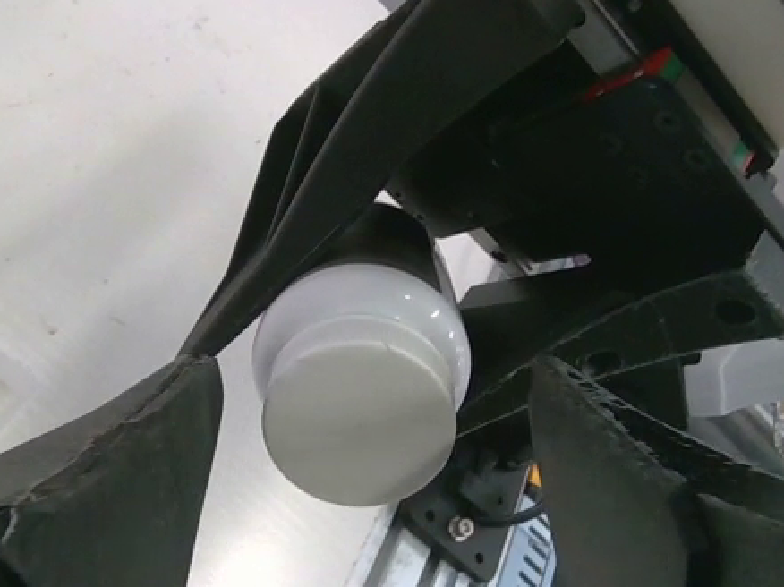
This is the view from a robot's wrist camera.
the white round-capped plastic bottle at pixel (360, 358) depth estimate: 0.135 m
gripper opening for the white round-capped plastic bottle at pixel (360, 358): 0.047 m
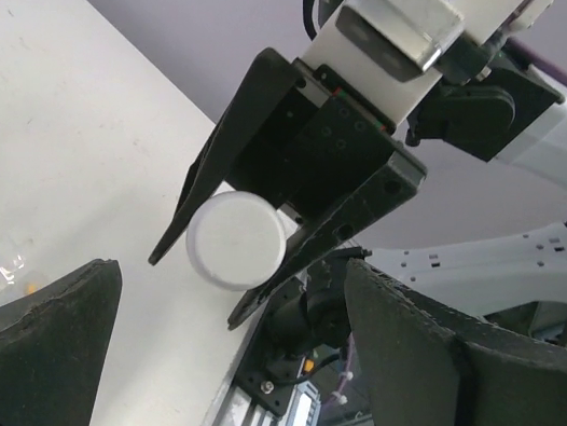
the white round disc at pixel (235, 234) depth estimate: 0.195 m
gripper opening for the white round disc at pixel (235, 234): 0.045 m
